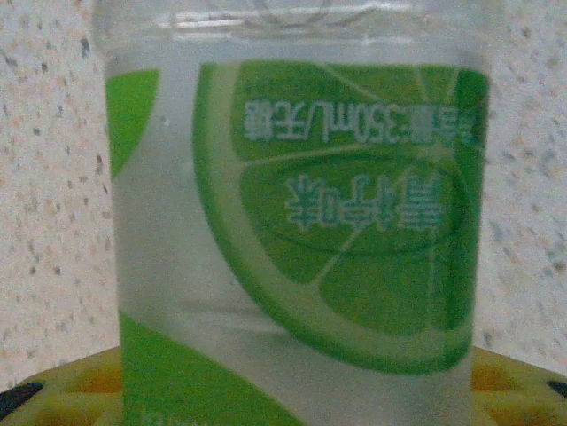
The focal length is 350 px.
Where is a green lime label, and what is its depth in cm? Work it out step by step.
Position in the image: (339, 172)
Edge pixels: (325, 352), (343, 65)
Apparent size = sqrt((343 - 325)^2 + (352 - 65)^2) = 288 px
Actual size: about 4.1 cm
Distance = focal length * actual size / apparent size = 350 * 4.1 / 288 = 5.0 cm
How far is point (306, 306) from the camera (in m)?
0.049
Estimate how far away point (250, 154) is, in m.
0.049
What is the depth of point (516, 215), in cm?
9.3
